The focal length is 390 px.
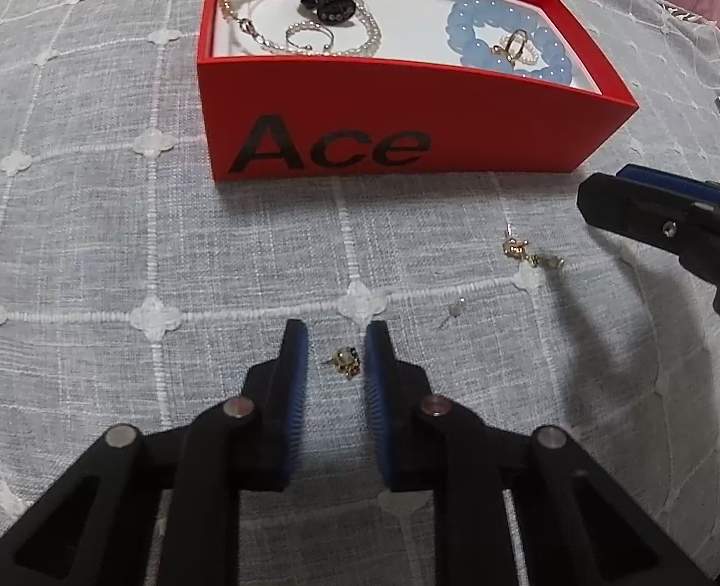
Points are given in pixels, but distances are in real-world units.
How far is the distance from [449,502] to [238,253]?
10.1 cm

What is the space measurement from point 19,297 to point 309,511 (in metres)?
0.124

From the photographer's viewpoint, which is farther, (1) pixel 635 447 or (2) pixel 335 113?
(1) pixel 635 447

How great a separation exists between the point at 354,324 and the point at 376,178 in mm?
58

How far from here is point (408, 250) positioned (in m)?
0.140

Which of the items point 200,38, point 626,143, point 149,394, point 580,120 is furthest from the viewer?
point 626,143

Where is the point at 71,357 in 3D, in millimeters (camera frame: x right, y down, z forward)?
(-94, 25, 101)

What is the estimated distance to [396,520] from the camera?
0.112 meters

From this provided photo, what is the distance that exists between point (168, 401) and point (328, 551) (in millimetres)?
70

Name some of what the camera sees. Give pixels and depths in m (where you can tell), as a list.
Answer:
- small gold earring [346, 362]: 0.124 m
- small stud [453, 310]: 0.137 m
- pearl necklace [249, 31]
- pink pillow [713, 5]

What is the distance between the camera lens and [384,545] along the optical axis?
109 millimetres

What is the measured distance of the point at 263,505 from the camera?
10.5 centimetres

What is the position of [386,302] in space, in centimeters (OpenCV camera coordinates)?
(0.9, 0.3, 13.3)

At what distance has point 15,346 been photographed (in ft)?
0.310

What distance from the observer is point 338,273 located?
13.2 cm

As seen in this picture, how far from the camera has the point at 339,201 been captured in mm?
139

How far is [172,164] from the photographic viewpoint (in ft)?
0.420

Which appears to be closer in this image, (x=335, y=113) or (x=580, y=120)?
(x=335, y=113)
